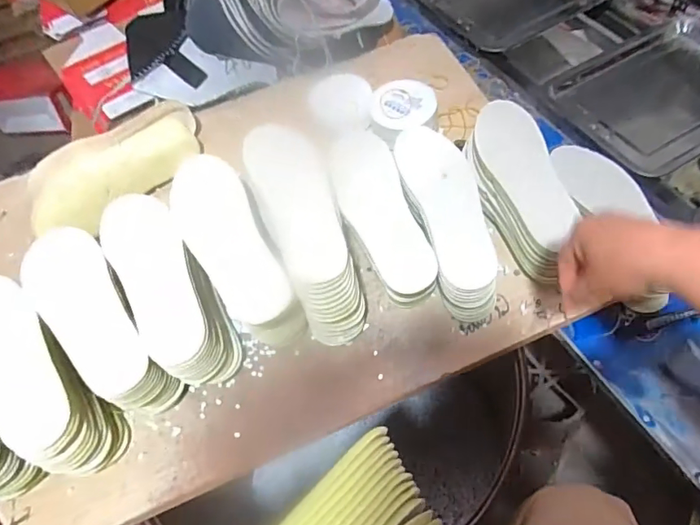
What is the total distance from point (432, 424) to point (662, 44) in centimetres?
83.6

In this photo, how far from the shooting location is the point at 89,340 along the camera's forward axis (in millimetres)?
567

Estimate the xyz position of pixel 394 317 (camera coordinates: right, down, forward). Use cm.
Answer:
(6.0, 7.2, 63.7)

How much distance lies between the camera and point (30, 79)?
2.02m

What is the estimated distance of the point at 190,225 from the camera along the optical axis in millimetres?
627

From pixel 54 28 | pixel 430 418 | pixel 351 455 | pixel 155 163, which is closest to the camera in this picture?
pixel 351 455

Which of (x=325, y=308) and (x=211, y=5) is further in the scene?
(x=211, y=5)

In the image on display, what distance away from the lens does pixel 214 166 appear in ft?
2.11

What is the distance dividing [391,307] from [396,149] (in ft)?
0.70

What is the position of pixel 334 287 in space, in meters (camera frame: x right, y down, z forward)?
(-0.014, 0.029, 0.543)

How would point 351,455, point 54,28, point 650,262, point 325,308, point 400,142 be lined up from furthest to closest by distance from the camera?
point 54,28 → point 400,142 → point 325,308 → point 351,455 → point 650,262

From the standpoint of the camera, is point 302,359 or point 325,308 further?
point 302,359

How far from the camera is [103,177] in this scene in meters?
0.76

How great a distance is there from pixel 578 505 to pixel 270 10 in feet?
2.81

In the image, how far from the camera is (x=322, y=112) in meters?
0.82

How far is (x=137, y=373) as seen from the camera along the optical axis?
0.54 m

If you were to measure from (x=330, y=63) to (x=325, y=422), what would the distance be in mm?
612

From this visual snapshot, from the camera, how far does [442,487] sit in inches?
32.42

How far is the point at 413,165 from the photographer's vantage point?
2.148ft

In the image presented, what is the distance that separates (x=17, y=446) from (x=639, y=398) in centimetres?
70.1

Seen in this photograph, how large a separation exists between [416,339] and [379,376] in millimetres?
67

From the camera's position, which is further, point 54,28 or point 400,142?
point 54,28

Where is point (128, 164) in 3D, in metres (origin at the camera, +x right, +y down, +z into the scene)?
(-0.314, -0.137, 0.782)
